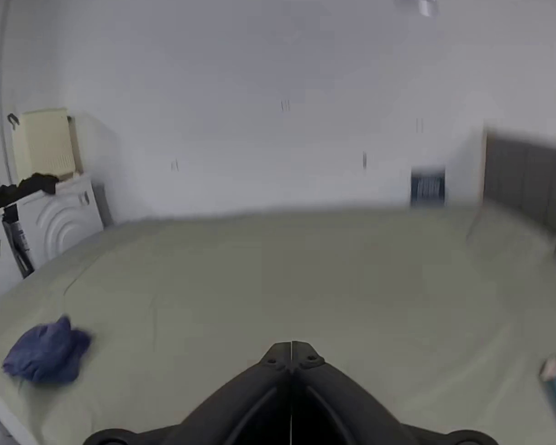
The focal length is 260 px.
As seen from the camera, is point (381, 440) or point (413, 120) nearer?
point (381, 440)

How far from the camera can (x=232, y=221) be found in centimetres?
110.9

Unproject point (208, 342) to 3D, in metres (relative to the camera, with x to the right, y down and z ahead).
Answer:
(-0.133, 0.225, 0.444)

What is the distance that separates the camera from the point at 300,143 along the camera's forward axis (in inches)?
45.99

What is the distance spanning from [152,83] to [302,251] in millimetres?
1222

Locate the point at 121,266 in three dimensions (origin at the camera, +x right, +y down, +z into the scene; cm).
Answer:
(-55.9, 14.8, 81.2)

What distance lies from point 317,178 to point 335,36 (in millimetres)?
683

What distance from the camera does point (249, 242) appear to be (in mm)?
866

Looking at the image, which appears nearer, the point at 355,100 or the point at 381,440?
the point at 381,440

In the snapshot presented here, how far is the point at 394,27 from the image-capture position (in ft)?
2.886

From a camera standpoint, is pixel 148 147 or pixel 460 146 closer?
pixel 460 146

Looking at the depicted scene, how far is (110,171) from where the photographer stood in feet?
4.719

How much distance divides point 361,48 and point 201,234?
41.78 inches

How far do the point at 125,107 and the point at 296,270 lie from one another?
4.530 feet

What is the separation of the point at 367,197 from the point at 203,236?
76.3cm

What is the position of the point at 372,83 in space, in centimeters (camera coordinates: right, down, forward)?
(41.3, -62.6, 100.4)

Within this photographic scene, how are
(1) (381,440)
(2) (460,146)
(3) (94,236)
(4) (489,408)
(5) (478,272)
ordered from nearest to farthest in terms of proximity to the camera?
(1) (381,440), (4) (489,408), (5) (478,272), (2) (460,146), (3) (94,236)

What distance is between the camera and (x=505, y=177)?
29.34 inches

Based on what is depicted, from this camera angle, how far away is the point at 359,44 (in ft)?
3.111

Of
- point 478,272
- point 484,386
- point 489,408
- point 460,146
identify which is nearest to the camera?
point 489,408

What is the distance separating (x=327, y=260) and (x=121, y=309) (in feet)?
1.842

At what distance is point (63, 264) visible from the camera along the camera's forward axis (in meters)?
0.878

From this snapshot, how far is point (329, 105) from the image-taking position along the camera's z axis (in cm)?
108.0
